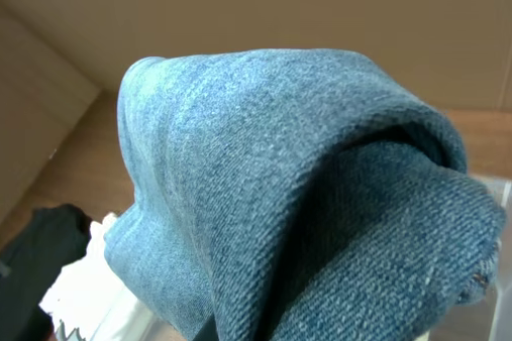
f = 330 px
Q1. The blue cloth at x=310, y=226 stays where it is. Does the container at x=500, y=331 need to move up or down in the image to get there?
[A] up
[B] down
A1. [A]

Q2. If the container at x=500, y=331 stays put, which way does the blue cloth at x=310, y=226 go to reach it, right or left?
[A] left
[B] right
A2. [B]

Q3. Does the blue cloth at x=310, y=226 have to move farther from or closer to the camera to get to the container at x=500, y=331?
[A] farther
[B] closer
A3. [A]

